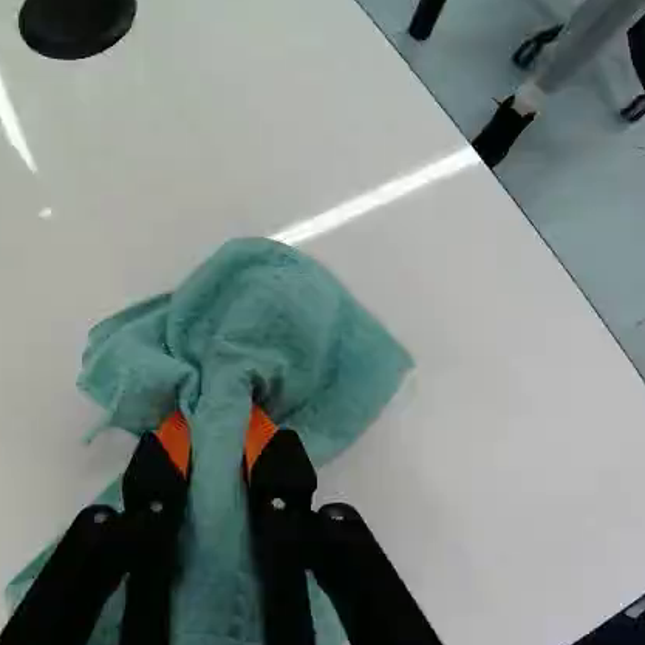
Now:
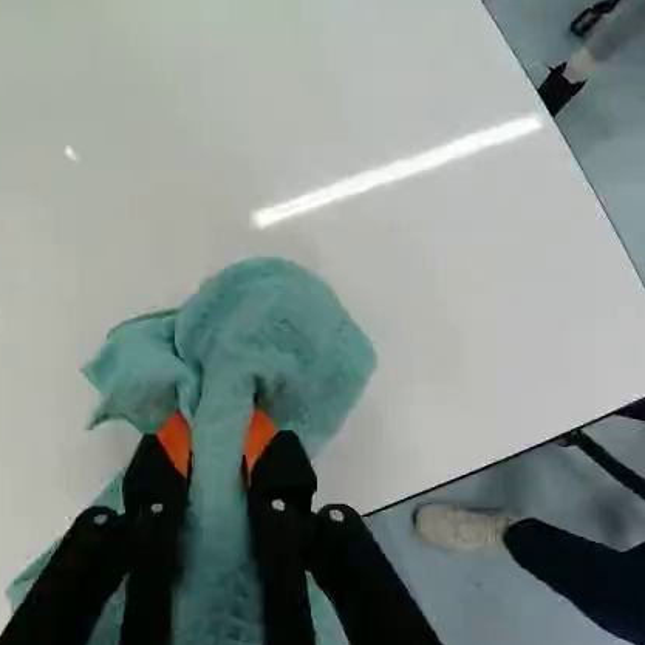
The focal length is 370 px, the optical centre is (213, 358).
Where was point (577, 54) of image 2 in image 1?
[524, 86]
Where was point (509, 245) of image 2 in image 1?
[480, 375]
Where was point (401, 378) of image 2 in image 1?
hidden
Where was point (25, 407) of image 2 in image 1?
out of view
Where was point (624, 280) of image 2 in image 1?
[633, 407]
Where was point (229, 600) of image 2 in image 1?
moved
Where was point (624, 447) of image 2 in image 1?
hidden
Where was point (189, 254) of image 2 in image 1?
[63, 424]
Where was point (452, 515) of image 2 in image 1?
hidden
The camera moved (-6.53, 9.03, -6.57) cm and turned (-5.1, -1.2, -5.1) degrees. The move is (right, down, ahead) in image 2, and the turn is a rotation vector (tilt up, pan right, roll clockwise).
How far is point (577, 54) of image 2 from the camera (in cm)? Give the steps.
In image 1: (524, 86)
Lens distortion: too large to triangulate
Depth ≈ 99.9 cm
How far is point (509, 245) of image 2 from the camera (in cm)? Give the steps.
In image 1: (480, 375)
Lens distortion: small
With the camera's turn undone = (480, 375) rotated by (5.1, 1.2, 5.1) degrees = (490, 366)
Shift in y = 366 - 245 = 121 px
Pixels from centre = 366 - 358 = 8 px
Depth = (focal length × move down - pixels from centre × move ahead) / shift = (370 × 9.03 - 8 × (-6.57)) / 121 = (3341.1 - (-52.56)) / 121 = 3393.66 / 121 = 28.0 cm
